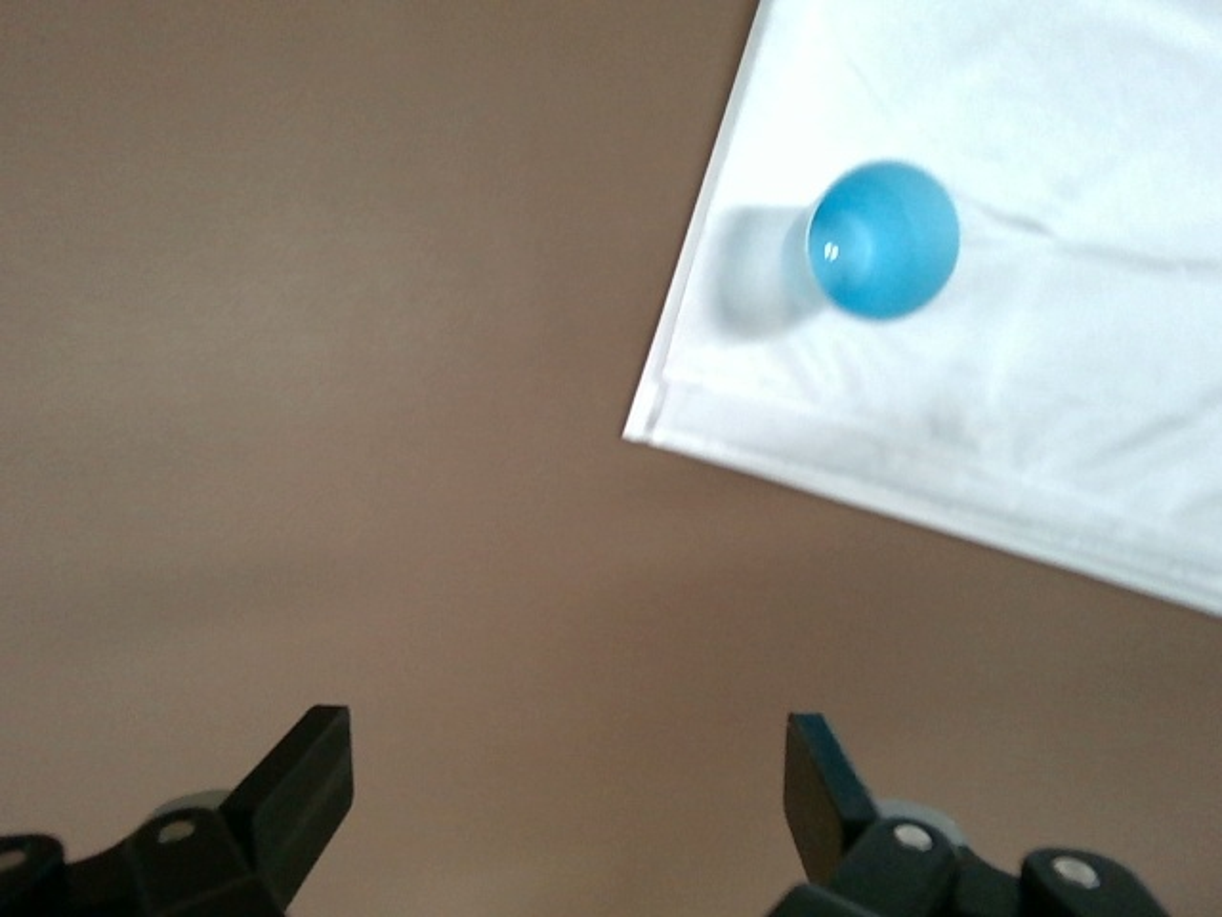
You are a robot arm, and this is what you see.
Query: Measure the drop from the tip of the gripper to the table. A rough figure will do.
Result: about 297 millimeters
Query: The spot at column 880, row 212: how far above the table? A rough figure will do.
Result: about 37 millimeters
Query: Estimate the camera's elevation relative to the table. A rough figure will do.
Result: about 446 millimeters
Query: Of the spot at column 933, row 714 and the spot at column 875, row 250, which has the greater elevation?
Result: the spot at column 875, row 250
